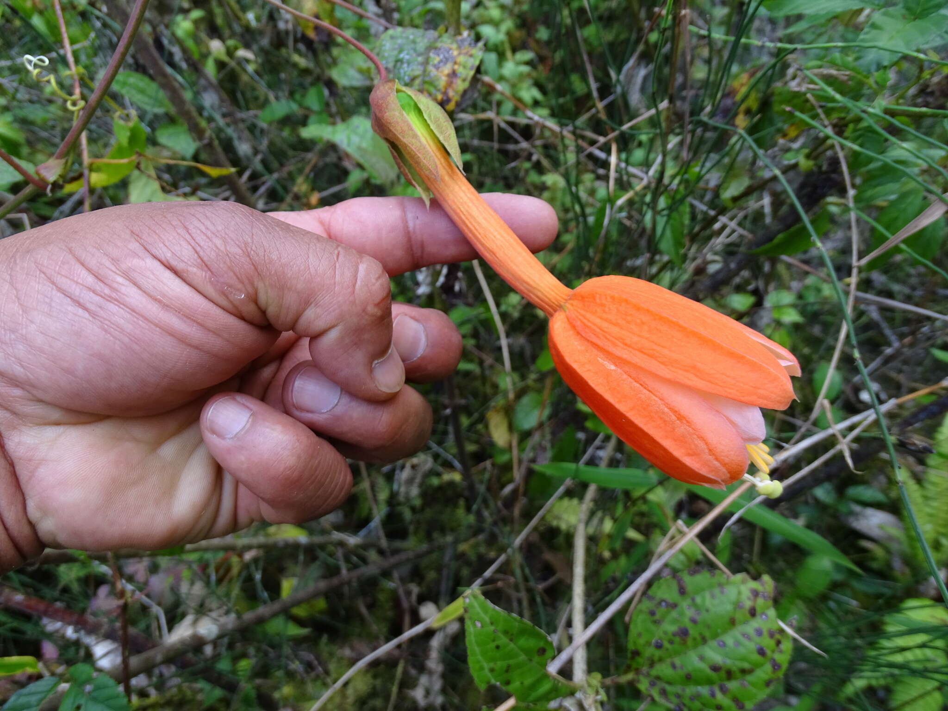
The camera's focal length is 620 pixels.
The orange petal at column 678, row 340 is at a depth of 15.1cm.
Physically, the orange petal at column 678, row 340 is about 5.9cm in length.
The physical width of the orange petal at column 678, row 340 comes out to 2.0cm.
